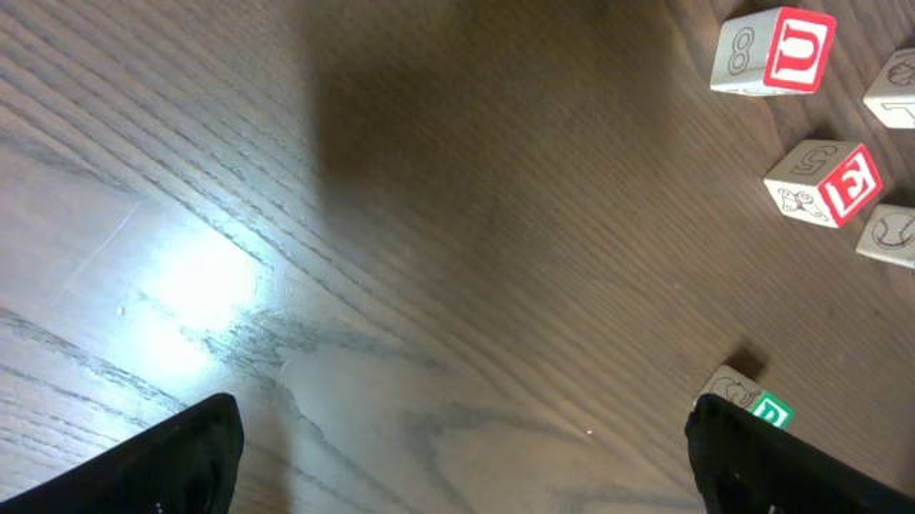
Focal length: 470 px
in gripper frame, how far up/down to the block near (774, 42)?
6.9 centimetres up

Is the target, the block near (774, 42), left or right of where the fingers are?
Right

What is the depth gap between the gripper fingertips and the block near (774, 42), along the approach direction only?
Approximately 13.8 centimetres

